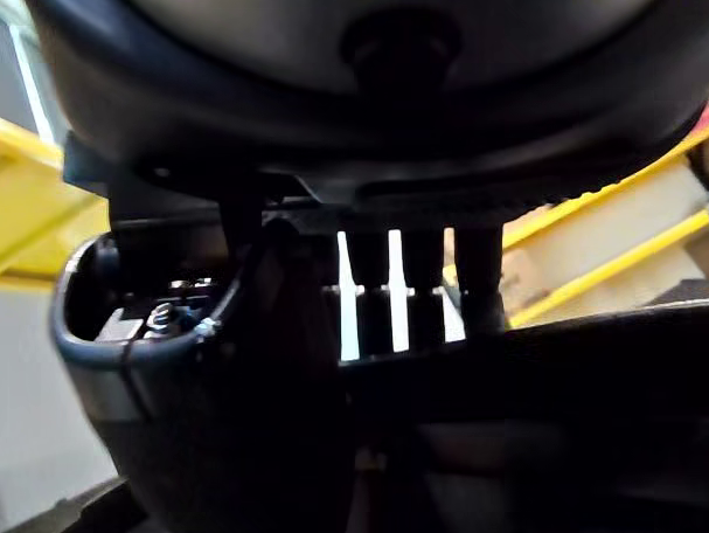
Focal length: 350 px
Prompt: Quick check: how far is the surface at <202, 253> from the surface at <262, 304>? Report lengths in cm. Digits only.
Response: 1.6

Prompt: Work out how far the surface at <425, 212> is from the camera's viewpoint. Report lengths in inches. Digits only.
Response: 3.0

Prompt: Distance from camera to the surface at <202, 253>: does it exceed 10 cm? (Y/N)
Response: N.

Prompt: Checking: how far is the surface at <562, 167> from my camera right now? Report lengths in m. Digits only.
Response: 0.063

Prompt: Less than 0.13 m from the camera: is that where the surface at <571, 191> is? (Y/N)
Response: Y.

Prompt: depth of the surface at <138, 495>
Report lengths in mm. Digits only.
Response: 64

